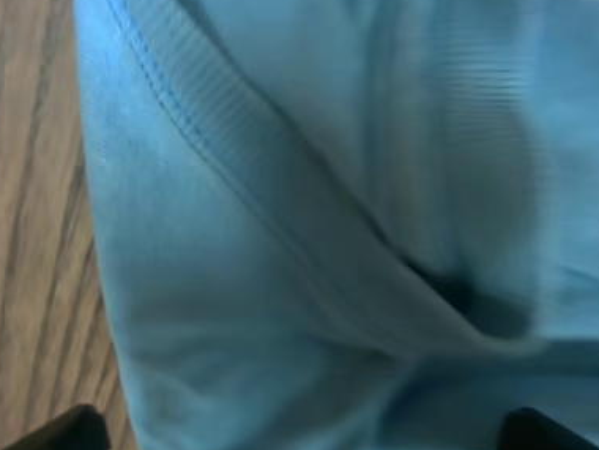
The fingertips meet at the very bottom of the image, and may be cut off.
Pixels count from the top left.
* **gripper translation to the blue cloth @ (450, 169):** 2.8 cm to the right, 4.3 cm up, 2.5 cm forward
